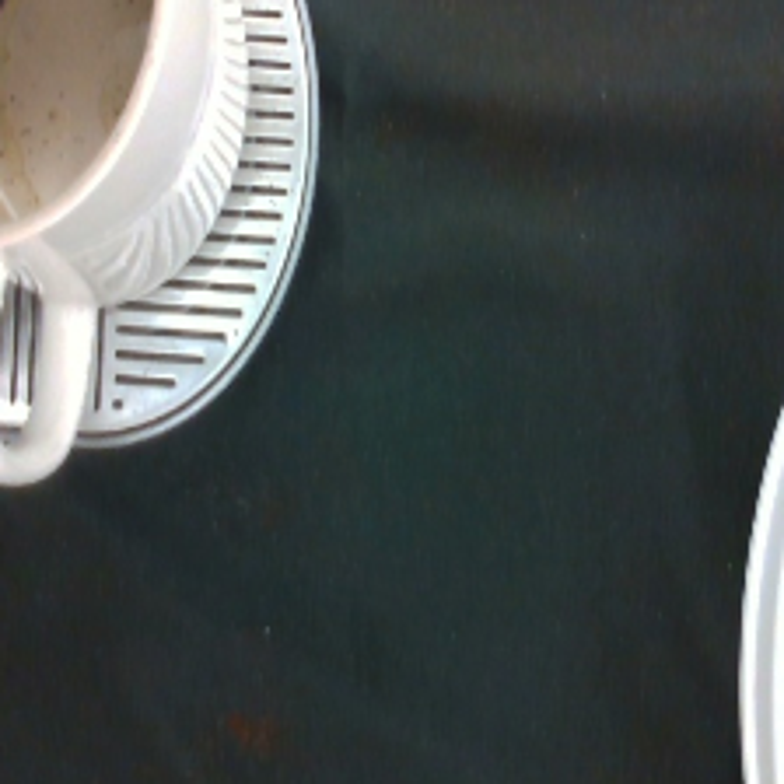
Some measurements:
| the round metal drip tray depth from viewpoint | 29 centimeters |
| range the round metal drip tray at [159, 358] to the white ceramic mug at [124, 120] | 10 centimeters |
